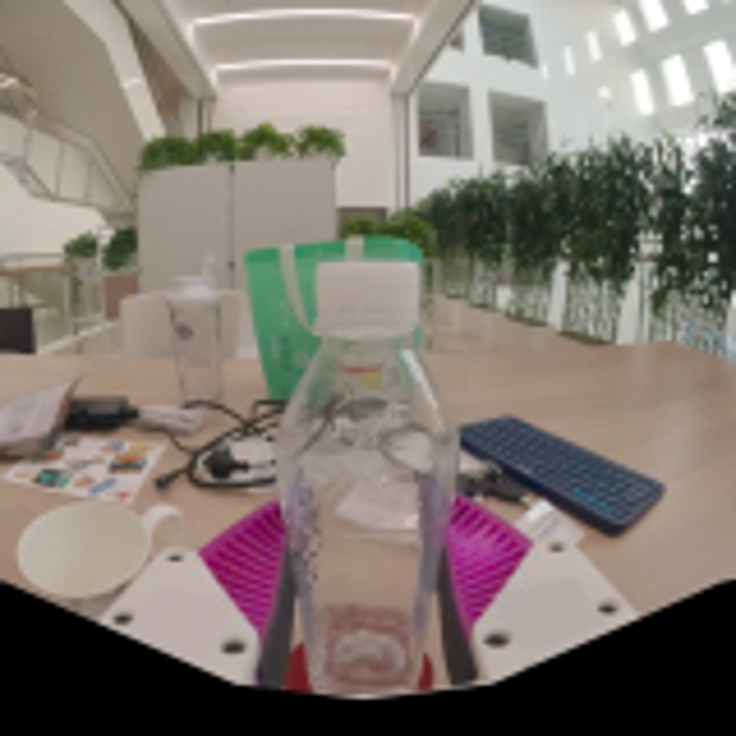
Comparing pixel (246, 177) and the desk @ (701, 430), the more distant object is pixel (246, 177).
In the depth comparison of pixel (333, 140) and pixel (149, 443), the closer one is pixel (149, 443).
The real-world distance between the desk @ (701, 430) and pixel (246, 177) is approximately 305 centimetres.
